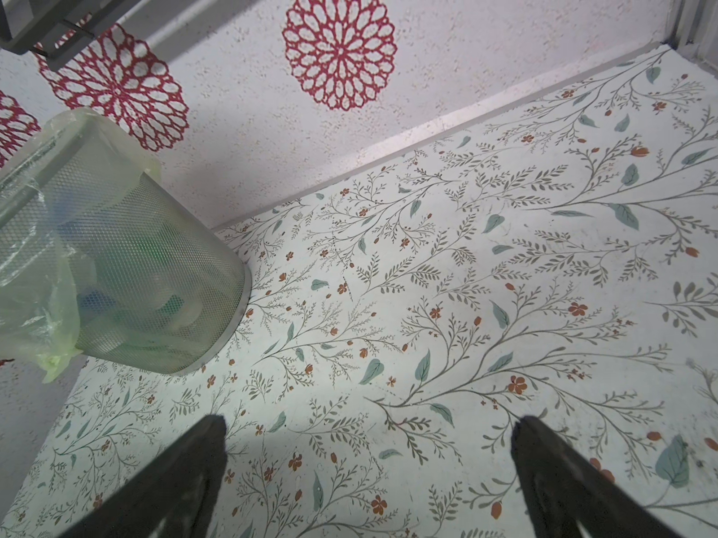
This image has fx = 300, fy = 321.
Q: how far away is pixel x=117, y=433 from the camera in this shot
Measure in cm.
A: 49.9 centimetres
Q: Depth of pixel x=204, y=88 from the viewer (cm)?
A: 51.2 centimetres
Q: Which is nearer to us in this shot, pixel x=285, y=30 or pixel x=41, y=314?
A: pixel x=41, y=314
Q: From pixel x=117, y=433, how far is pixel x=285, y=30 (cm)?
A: 64.1 centimetres
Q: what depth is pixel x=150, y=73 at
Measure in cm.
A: 49.5 centimetres
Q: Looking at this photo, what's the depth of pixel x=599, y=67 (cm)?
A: 44.4 centimetres
